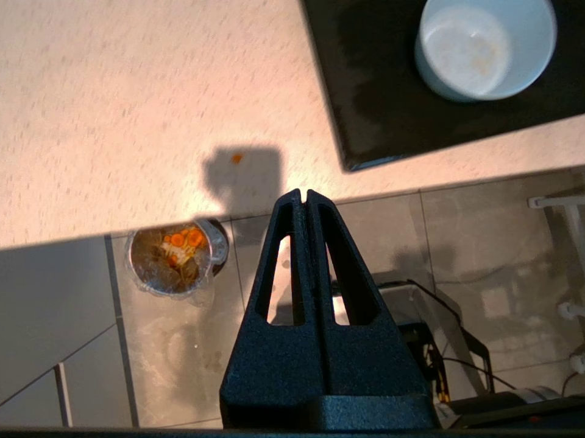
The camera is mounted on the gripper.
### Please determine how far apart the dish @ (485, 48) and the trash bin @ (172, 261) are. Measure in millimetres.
884 millimetres

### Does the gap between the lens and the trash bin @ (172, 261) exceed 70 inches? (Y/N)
N

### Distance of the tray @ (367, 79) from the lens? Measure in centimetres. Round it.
41 centimetres

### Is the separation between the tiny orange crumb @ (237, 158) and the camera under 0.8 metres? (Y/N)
Y

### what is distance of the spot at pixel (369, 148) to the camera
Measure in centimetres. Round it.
40 centimetres

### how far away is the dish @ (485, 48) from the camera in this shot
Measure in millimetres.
410 millimetres

